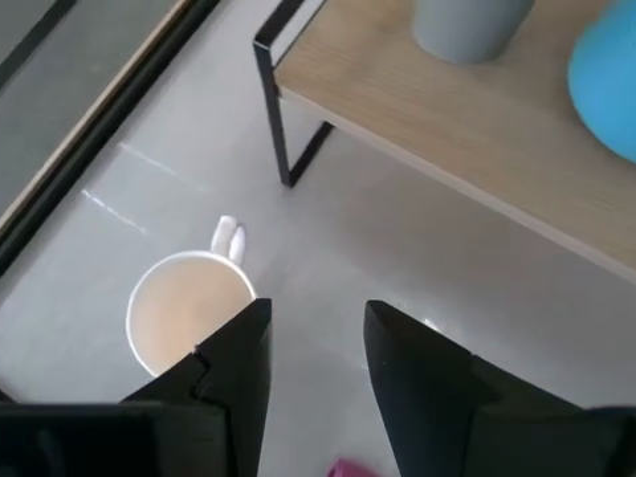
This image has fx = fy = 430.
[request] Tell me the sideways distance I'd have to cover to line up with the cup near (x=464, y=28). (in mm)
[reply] Right: 86 millimeters.
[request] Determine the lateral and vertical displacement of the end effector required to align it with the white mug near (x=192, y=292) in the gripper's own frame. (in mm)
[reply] Left: 70 millimeters, down: 75 millimeters.
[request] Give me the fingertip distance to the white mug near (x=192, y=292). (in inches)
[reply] Around 7.6 inches.
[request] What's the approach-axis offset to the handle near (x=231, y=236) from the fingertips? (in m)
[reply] Around 0.189 meters.
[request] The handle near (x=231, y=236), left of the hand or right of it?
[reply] Left.
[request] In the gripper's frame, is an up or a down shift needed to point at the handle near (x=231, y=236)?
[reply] Down.
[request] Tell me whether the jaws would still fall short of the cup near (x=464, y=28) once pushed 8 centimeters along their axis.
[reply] Yes.
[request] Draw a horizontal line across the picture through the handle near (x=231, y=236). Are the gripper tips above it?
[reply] No.
